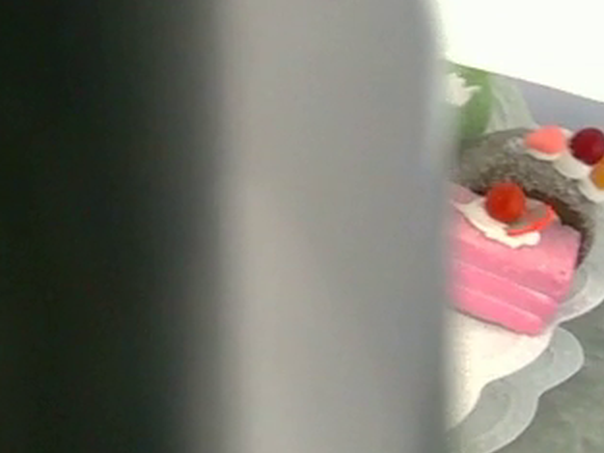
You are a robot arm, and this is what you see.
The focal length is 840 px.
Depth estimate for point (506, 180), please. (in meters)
0.304 m
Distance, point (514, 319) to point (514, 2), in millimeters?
127 mm
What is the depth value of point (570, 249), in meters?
0.297 m
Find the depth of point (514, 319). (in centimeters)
30.3 cm
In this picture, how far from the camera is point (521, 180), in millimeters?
303 mm
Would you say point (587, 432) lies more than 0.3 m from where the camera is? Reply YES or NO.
YES
